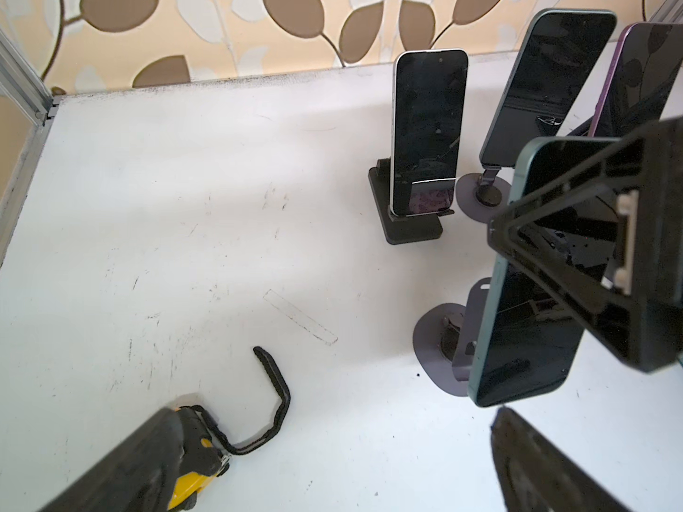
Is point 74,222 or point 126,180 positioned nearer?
point 74,222

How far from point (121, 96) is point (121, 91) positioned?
0.47 inches

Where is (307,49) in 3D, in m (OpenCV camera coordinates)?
(-0.060, -0.341, 0.545)

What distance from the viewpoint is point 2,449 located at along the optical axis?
26.4 centimetres

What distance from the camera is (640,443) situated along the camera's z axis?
287 mm

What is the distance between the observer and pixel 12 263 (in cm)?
34.5

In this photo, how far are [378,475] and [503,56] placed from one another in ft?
2.230

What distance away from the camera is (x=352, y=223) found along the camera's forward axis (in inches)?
15.32

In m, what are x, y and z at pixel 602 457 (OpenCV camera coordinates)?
(0.228, 0.164, 0.280)

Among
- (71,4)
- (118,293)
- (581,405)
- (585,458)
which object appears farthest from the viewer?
(71,4)

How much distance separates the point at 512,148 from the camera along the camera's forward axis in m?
0.353

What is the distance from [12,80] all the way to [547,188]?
2.311 ft

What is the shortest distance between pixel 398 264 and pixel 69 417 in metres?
0.340

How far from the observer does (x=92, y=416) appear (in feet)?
0.912

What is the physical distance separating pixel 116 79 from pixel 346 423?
609mm

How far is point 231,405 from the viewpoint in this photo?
0.287 metres

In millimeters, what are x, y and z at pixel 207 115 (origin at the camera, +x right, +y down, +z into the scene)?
(-207, -202, 475)

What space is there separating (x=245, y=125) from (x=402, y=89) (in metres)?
0.277

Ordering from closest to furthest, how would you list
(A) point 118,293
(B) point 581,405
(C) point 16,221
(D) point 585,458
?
(D) point 585,458 → (B) point 581,405 → (A) point 118,293 → (C) point 16,221

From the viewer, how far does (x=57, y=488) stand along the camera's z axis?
254 millimetres

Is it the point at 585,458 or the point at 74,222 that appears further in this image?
the point at 74,222

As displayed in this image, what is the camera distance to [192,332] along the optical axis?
317 millimetres
